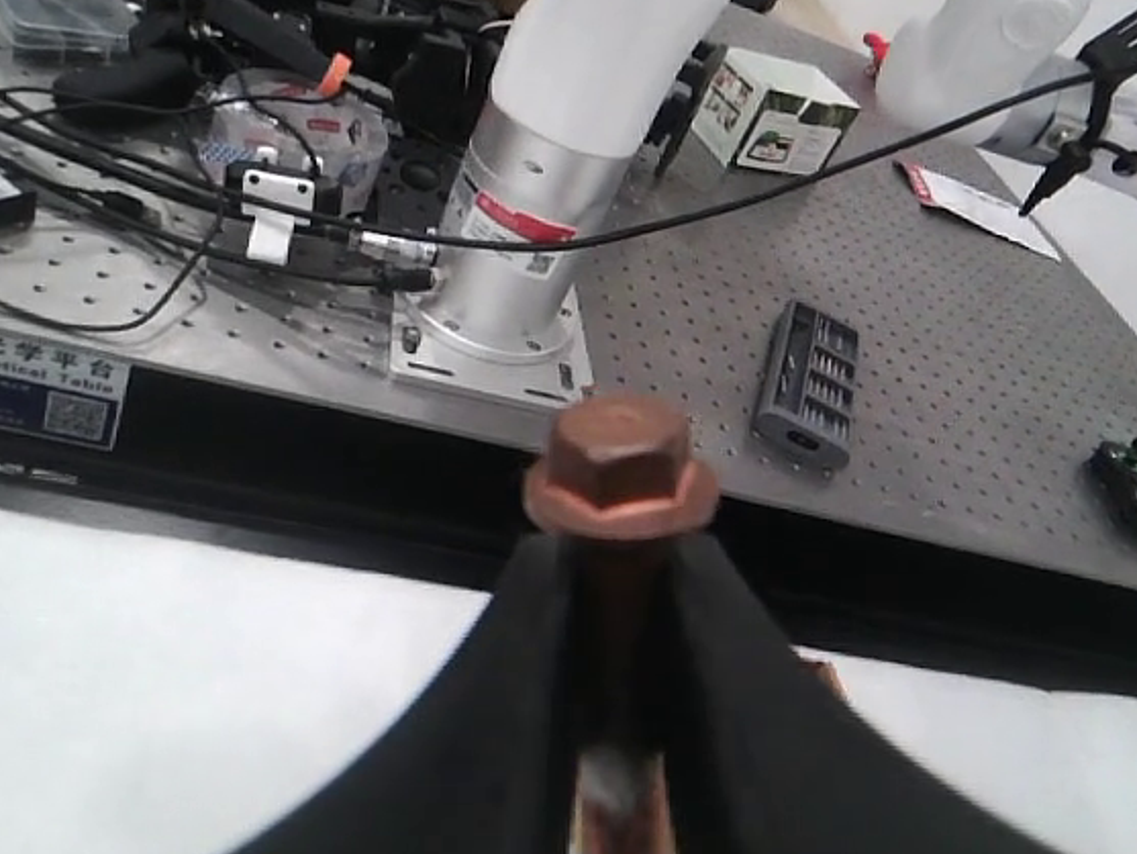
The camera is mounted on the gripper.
To grasp the rusty hex-head bolt, the gripper must open about 19 millimetres.
The camera depth at the cardboard box at (774, 113) is 1043 millimetres.
The 3D distance between the cardboard box at (774, 113) and the rusty hex-head bolt at (615, 479) comes to 987 millimetres.
